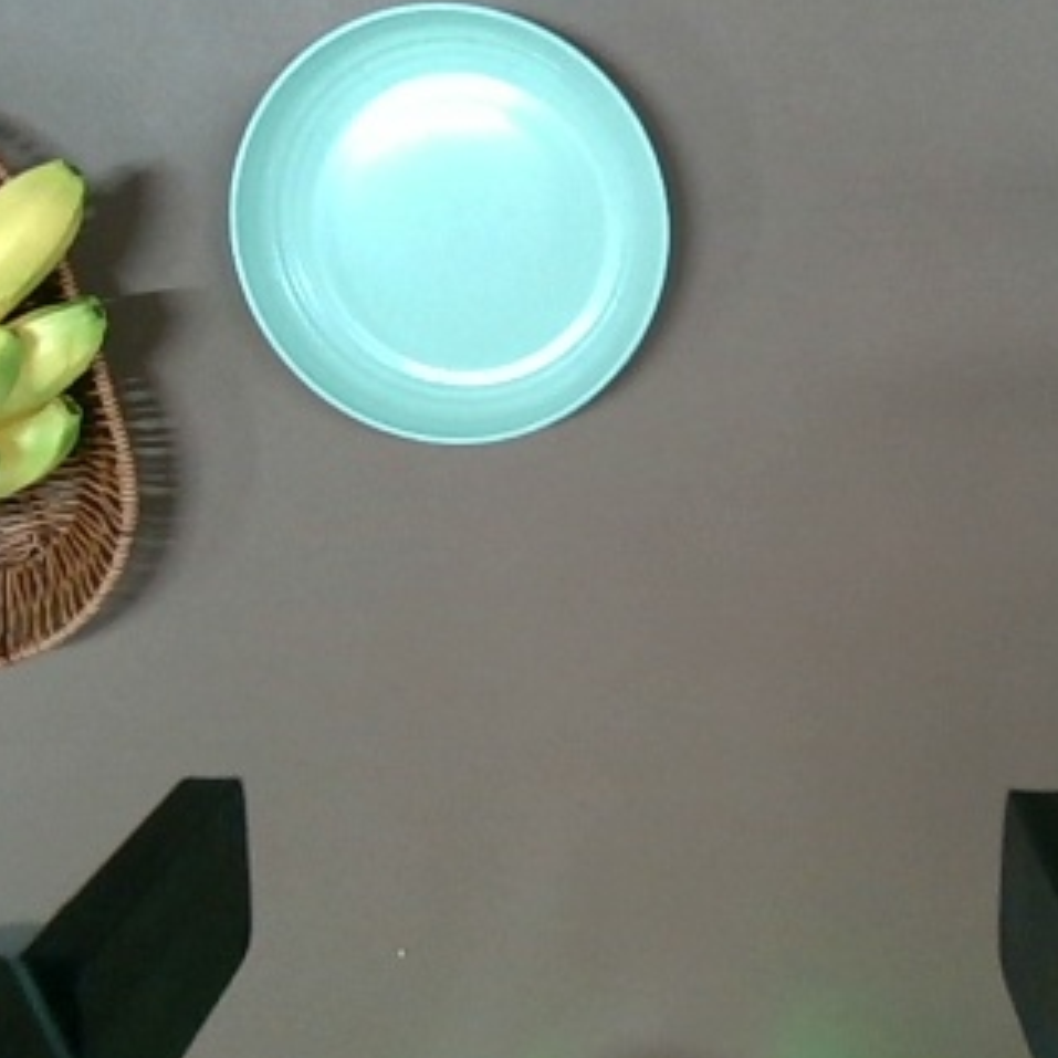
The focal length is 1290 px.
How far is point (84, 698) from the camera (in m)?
0.666
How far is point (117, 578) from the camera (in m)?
0.648
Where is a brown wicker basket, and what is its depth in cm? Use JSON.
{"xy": [1, 582], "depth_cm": 64.1}
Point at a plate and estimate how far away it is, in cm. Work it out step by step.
Position in the image: (449, 190)
Edge pixels: (230, 223), (668, 223)
Span in pixels = 668 - 230 = 438 px
Physical span: about 19.8 cm
Depth = focal length * physical span / span in pixels = 1290 * 19.8 / 438 = 58.3 cm
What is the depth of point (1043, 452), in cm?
62.5
